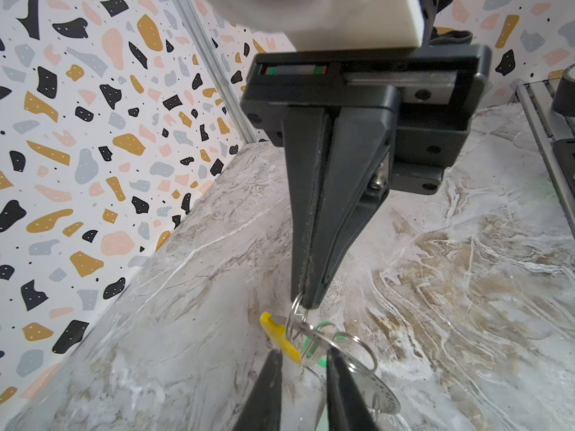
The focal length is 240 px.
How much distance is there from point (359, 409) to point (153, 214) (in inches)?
25.59

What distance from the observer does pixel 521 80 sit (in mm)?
495

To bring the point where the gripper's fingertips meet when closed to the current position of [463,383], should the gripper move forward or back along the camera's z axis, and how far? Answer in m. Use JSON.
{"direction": "forward", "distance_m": 0.123}

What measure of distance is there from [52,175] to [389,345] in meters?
0.608

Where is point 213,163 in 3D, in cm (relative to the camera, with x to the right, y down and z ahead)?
(-22.5, -14.6, 76.2)

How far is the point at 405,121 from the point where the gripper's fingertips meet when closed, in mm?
105

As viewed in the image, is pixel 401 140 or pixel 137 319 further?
pixel 137 319

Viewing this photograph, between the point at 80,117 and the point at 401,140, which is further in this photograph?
the point at 80,117

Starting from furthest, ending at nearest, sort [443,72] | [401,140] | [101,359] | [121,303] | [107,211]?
[107,211], [121,303], [101,359], [401,140], [443,72]

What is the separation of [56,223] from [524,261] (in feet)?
2.390

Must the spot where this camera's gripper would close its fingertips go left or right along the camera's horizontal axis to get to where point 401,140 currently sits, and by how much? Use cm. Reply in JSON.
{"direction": "right", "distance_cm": 4.8}

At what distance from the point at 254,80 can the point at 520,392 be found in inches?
12.36

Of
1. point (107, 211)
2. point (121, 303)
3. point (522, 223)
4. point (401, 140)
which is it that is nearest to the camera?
point (401, 140)

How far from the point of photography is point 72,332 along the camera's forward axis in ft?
1.561

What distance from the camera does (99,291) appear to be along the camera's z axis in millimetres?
515

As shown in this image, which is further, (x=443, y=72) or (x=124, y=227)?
(x=124, y=227)

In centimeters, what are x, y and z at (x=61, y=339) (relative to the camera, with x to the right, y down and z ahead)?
(-41.8, 21.5, 46.2)

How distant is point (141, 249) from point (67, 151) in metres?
0.225

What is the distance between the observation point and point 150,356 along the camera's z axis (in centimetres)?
37.6

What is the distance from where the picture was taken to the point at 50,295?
1.485 ft

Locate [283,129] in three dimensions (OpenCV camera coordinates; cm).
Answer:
(-0.1, -3.4, 10.6)

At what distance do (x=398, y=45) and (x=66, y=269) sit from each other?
613mm

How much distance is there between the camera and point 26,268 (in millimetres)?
430

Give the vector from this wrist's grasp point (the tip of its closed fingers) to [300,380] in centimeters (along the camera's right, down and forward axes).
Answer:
(1.1, 12.4, 18.0)

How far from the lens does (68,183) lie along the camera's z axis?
0.480 meters

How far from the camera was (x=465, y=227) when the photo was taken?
325 millimetres

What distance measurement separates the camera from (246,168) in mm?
701
